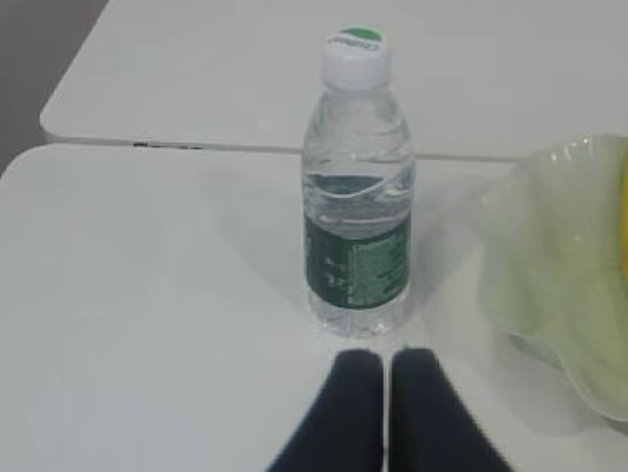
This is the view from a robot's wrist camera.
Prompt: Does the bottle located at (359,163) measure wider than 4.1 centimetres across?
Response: yes

